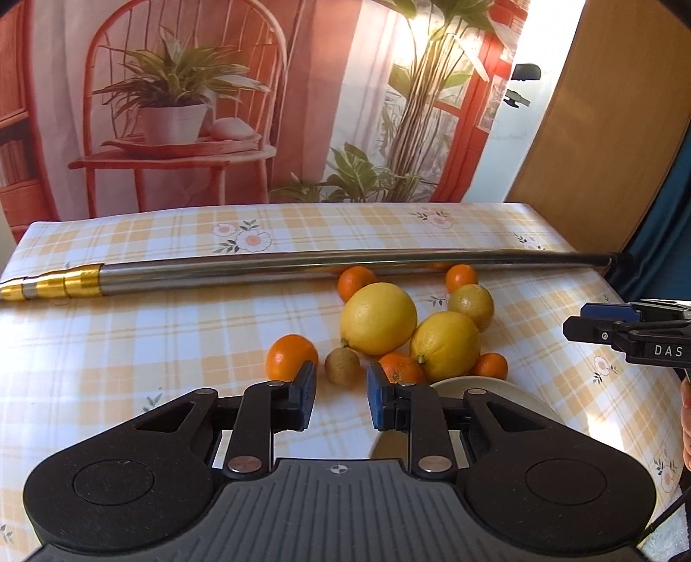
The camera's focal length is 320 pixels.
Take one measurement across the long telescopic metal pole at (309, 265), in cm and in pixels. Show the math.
Physical size ≈ 2.5 cm
Opposite edges: (309, 252), (310, 279)
Size in the image = √((310 − 309)² + (279 − 252)²) = 27 px
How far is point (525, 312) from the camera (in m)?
0.342
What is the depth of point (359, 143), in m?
0.648
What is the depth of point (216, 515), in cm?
4.4
